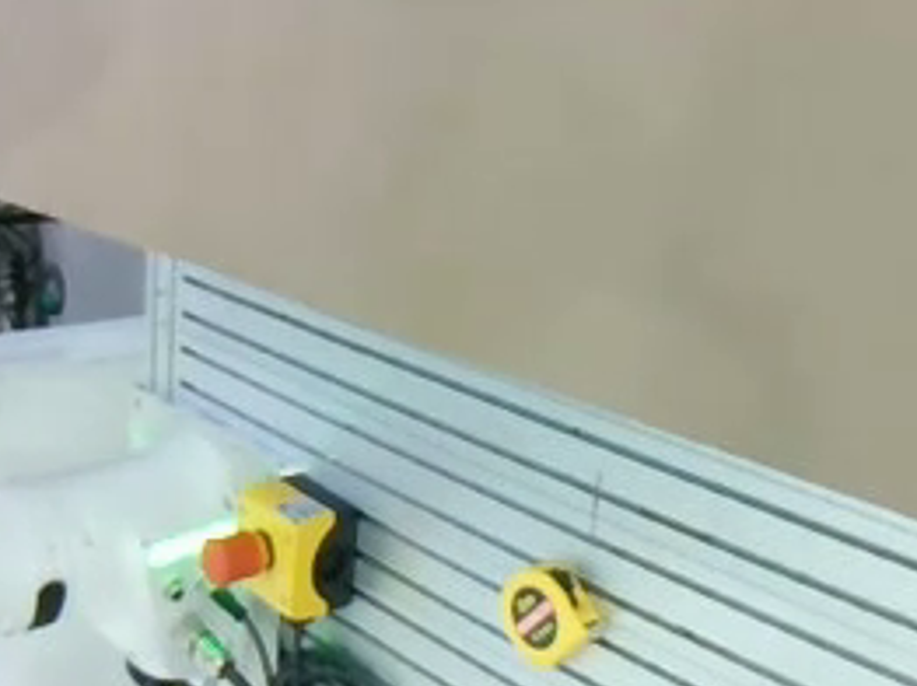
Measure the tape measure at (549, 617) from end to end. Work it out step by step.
True size ≈ 5.5 cm
Edges: (523, 576), (573, 652)
Apparent size = √((573 - 523)² + (652 - 576)²) = 91 px
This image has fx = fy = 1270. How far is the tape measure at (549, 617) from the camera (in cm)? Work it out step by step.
Depth = focal length × true size / apparent size = 1270 × 5.5 / 91 = 76.8 cm
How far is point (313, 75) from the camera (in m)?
0.634
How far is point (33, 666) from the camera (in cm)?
194.2
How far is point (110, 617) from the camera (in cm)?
91.9
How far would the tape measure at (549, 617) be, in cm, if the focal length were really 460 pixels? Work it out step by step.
Depth = focal length × true size / apparent size = 460 × 5.5 / 91 = 27.8 cm
